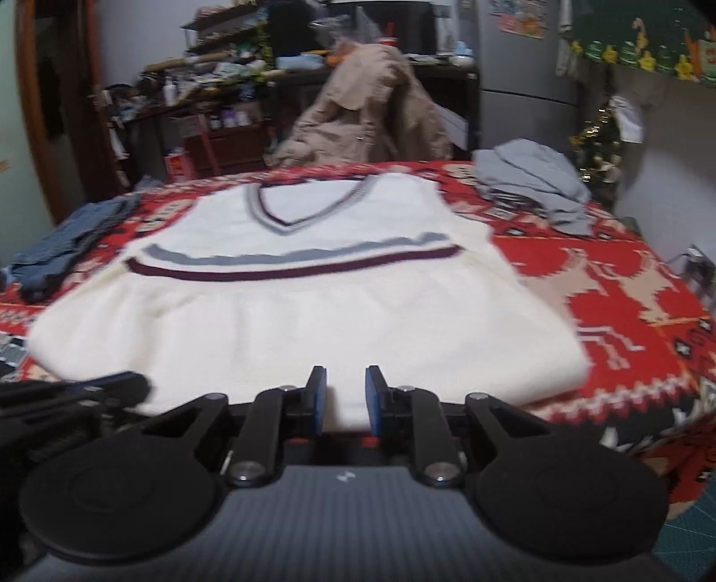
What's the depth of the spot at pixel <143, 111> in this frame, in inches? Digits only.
65.3
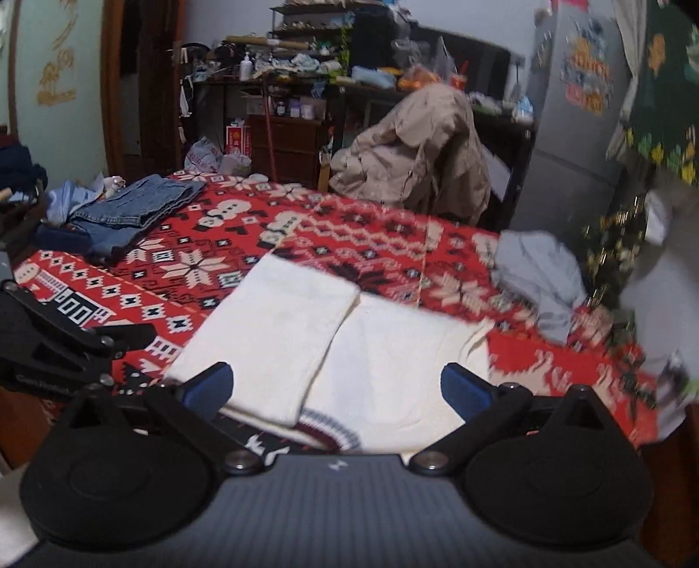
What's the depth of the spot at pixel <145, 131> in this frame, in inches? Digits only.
94.1
